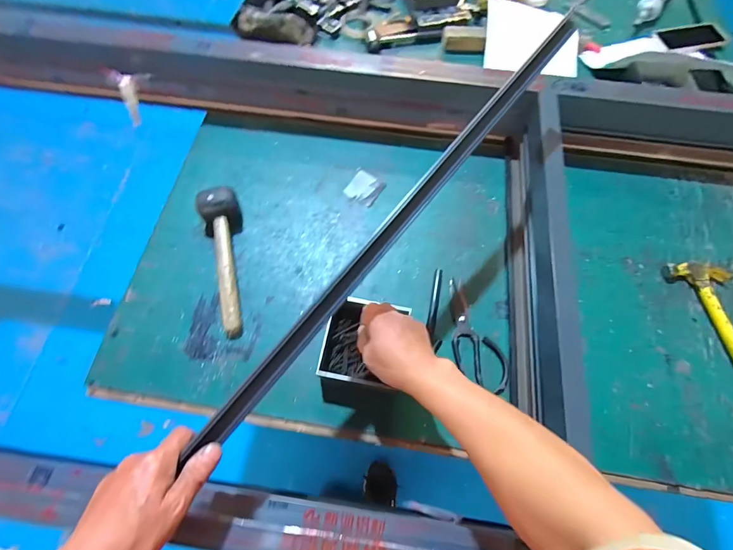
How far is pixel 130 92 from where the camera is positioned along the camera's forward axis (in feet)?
2.488

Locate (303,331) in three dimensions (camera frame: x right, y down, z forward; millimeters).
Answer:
(-68, 62, 411)

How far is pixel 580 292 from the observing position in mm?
646

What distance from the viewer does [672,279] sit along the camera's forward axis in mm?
649

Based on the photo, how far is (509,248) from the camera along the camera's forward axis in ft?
2.222

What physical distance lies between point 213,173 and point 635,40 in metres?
1.034

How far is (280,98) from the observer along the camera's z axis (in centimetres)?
79.5

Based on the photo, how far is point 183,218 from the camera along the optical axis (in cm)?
68.6

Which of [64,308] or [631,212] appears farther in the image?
[64,308]

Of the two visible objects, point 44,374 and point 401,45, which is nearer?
point 401,45

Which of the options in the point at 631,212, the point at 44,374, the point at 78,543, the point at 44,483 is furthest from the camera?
the point at 44,374

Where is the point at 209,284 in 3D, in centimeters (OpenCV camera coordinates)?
(-26.8, 1.7, 64.4)

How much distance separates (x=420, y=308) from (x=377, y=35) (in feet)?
2.213

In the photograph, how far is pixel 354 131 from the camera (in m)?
0.797

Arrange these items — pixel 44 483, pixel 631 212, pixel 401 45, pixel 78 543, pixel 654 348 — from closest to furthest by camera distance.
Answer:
pixel 78 543 < pixel 44 483 < pixel 654 348 < pixel 631 212 < pixel 401 45

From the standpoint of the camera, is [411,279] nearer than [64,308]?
Yes

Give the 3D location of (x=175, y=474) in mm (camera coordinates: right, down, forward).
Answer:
(-174, 182, 343)

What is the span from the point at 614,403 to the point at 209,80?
92.6cm

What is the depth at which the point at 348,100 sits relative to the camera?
769mm

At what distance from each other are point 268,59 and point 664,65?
81.9cm

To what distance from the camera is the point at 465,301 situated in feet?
2.067

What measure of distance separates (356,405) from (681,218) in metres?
0.697

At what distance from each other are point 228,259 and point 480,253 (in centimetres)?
44.2
